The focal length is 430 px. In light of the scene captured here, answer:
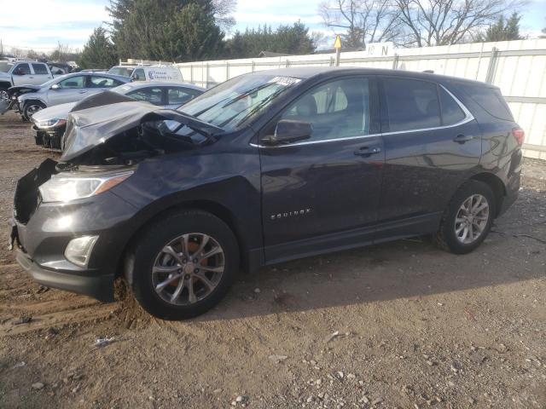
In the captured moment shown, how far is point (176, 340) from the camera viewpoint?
2941 millimetres

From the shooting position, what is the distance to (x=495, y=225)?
558 centimetres

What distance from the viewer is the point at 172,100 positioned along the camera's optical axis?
9.50m

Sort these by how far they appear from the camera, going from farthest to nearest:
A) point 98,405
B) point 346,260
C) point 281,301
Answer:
point 346,260 → point 281,301 → point 98,405

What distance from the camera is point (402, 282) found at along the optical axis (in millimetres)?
3934

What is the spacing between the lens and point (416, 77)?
4.10 meters

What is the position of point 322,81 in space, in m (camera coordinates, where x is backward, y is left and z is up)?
(-3.55, -0.40, 1.02)

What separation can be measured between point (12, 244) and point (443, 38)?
45.2 meters

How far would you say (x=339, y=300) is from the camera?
356cm

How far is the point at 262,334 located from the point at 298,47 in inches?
2043

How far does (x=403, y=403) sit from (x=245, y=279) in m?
1.74

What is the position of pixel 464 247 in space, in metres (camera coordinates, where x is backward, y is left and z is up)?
(-4.54, -2.02, -0.45)

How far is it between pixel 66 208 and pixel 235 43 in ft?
161

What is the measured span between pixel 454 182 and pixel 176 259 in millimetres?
2809

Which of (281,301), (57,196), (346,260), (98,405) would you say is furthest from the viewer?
(346,260)

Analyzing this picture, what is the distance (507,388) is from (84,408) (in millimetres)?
2487

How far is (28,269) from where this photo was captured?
9.73 ft

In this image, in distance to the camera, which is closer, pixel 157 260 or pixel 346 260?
pixel 157 260

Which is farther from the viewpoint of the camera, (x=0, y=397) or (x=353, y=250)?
(x=353, y=250)

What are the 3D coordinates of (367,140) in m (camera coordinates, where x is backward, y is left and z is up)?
(-3.68, -0.80, 0.55)

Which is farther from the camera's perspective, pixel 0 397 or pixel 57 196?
pixel 57 196

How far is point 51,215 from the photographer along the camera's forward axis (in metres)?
2.80

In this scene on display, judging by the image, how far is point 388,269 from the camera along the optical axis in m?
4.16
